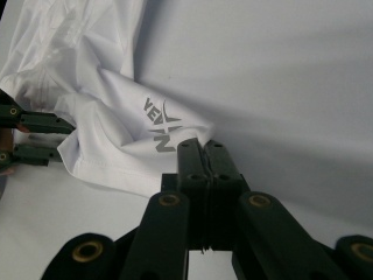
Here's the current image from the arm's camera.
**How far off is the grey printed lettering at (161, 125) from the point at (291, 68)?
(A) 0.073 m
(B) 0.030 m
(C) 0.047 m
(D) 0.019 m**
A

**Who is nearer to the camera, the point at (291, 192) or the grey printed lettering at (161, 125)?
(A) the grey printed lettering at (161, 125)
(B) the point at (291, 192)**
B

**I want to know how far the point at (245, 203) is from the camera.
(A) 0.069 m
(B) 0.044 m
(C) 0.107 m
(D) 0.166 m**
A

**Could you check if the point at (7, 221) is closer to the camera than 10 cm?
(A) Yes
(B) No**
B

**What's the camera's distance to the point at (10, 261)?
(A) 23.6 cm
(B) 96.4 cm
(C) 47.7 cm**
A

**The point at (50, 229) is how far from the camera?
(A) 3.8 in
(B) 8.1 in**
B

